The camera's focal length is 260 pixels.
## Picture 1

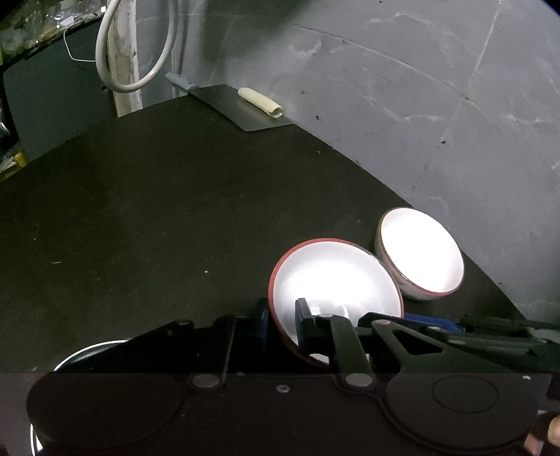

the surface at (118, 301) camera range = 16.7 centimetres
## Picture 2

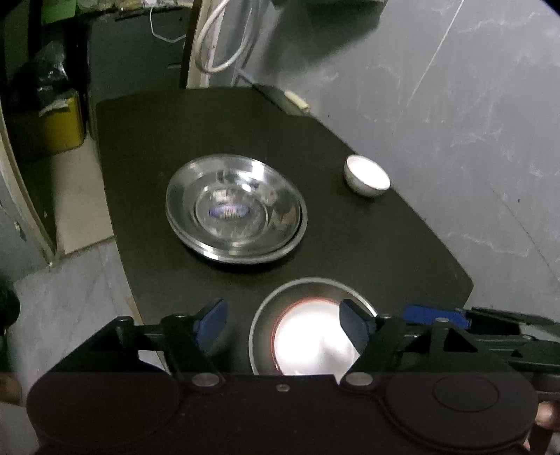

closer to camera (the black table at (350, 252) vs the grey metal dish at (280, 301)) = the grey metal dish
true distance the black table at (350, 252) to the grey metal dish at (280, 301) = 16.9 centimetres
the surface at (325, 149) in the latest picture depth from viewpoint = 51.4 centimetres
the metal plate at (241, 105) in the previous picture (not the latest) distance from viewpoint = 36.9 centimetres
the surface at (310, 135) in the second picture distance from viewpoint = 53.4 centimetres
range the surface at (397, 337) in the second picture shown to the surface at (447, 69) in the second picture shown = 48.6 centimetres
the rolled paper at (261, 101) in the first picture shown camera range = 36.1 centimetres
